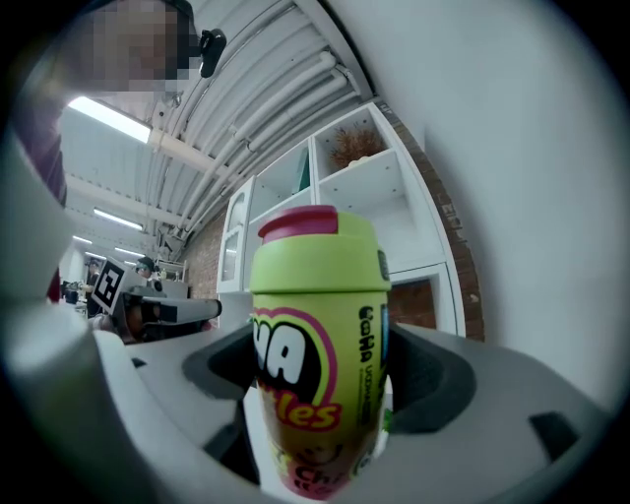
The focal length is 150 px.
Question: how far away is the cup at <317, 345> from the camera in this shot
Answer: 6.4 cm.

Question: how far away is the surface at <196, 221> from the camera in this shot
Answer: 217.9 cm.

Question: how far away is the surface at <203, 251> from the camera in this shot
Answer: 209.0 cm.

